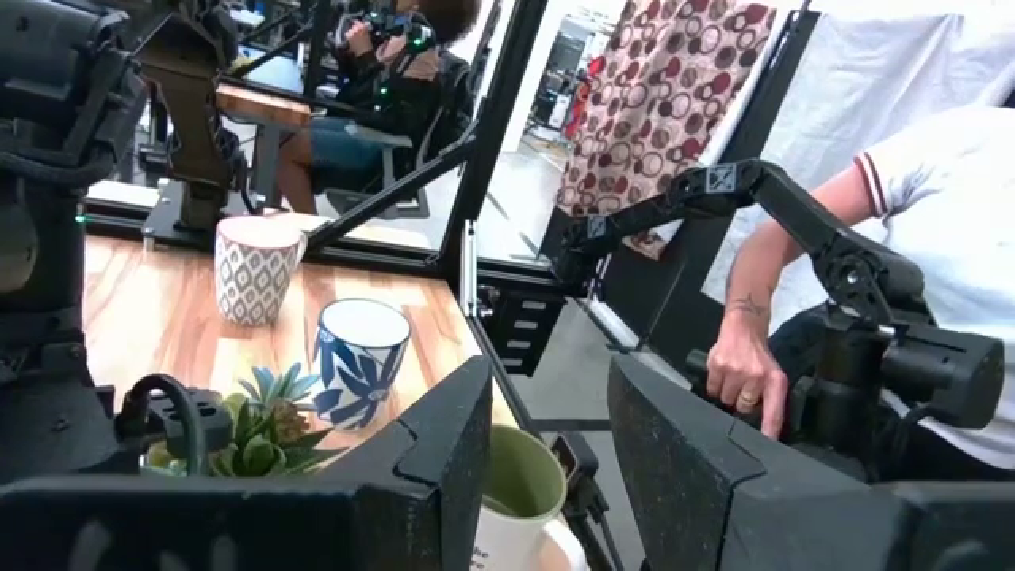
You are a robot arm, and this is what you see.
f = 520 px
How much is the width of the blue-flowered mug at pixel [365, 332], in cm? 7.3 centimeters
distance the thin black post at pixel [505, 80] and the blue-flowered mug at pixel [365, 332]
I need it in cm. 43.9 centimeters
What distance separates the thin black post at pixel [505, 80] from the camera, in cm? 72.3 centimeters
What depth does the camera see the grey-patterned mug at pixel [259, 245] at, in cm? 54.2 centimeters
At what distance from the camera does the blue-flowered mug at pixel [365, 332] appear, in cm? 46.8 centimeters
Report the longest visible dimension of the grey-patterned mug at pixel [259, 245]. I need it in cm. 12.4 centimeters
